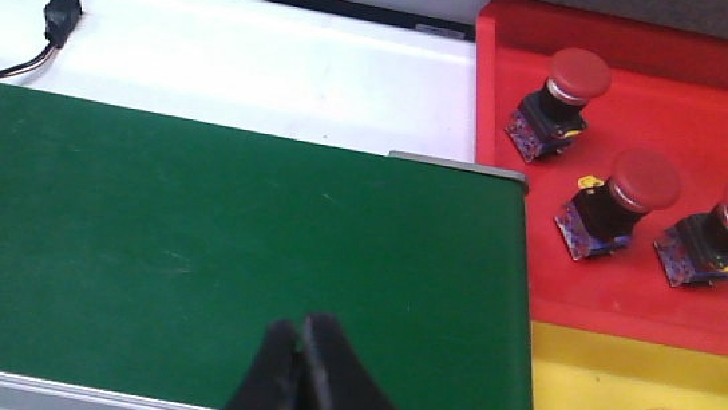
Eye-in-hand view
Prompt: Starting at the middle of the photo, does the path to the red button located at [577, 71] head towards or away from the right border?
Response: Towards.

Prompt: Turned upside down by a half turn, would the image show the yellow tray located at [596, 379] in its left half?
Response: Yes.

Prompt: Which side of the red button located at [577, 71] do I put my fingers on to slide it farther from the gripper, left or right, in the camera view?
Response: Left.

